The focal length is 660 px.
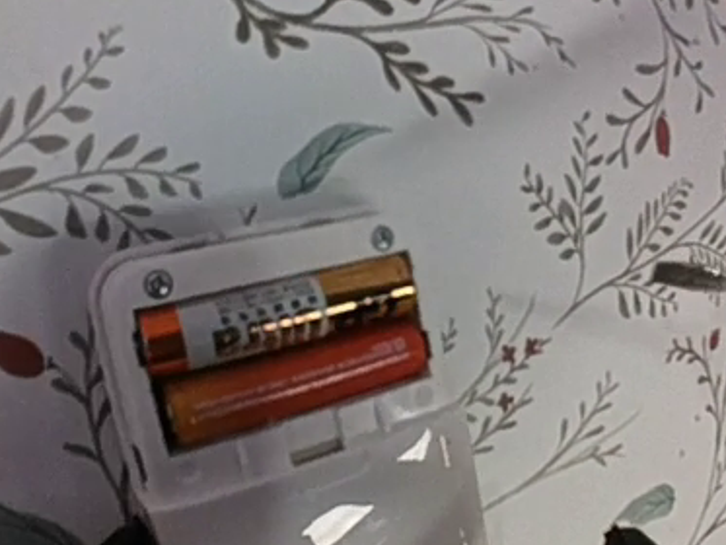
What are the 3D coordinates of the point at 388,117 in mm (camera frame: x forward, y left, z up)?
(122, -5, 29)

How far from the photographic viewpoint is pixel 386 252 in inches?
4.21

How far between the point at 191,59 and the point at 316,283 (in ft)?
0.141

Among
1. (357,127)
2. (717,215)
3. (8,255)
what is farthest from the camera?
(717,215)

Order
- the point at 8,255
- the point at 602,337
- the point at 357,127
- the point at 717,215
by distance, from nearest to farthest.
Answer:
the point at 8,255, the point at 357,127, the point at 602,337, the point at 717,215

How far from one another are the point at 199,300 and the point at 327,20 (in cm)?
5.8

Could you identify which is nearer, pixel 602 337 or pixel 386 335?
pixel 386 335

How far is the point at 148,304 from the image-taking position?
0.295 feet

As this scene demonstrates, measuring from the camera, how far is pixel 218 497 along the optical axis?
9.1 centimetres

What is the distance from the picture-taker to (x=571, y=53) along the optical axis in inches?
5.73

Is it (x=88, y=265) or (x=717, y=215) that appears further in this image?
(x=717, y=215)

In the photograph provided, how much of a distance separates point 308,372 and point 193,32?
0.059 m

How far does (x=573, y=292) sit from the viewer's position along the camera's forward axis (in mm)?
144

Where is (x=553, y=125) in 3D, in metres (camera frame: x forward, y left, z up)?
(0.142, -0.043, 0.033)

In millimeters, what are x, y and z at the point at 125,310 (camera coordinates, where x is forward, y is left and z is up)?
(89, 33, -6)

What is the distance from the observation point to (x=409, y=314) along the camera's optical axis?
0.108 meters

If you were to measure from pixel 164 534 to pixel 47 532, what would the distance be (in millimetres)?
23

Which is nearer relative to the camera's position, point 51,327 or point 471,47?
point 51,327

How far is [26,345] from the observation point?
0.092 meters

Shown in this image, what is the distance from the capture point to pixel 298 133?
0.113 meters

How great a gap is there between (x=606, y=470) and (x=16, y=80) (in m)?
0.149

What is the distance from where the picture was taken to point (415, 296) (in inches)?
4.25
